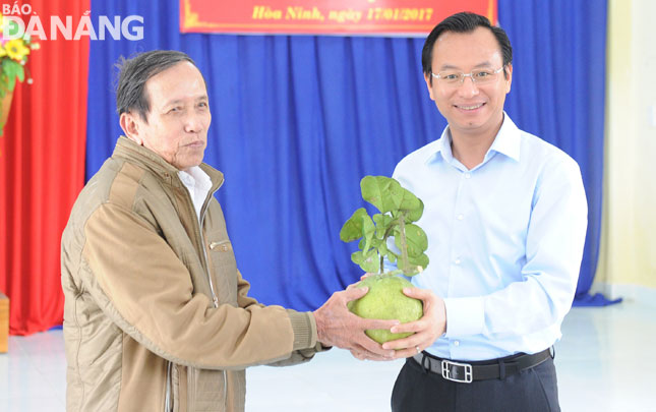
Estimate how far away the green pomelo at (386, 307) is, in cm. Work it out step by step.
Edges: (349, 308), (423, 308)
Actual size ~ 13.6 cm
Apparent size = 423 - 349 = 74 px
Focal length ~ 800 px
Depth = focal length * actual size / apparent size = 800 * 13.6 / 74 = 147.0 cm
